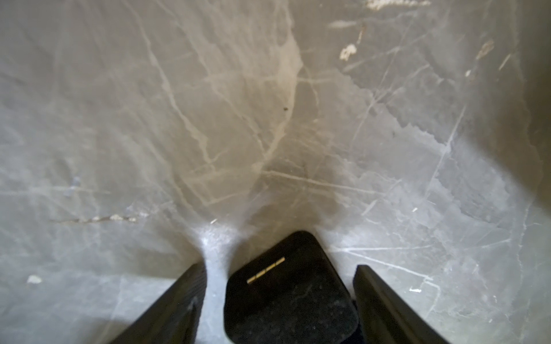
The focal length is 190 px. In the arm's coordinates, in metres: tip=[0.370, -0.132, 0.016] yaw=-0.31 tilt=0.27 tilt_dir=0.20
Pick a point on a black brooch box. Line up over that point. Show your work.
Black brooch box: at (285, 291)
Spot straight below the gripper: (277, 275)
Gap right in the picture ~ 0.002 m
Gap up in the picture ~ 0.001 m
Picture right, in the arm's axes = (cos(yaw), sin(yaw)) = (cos(-0.31), sin(-0.31)) = (0.952, -0.305)
Picture up, in the arm's axes = (-sin(yaw), cos(yaw)) = (0.305, 0.952)
Move = gap right * picture right + gap up * picture up = 0.002 * (0.952, -0.305) + 0.001 * (0.305, 0.952) = (0.002, 0.000) m
New position = tip + move = (0.370, -0.132) + (0.002, 0.000) = (0.372, -0.132) m
Distance to move = sqrt(0.002**2 + 0.000**2) = 0.002 m
Lined up before the move (within 0.02 m)? 0.002 < 0.02, so yes
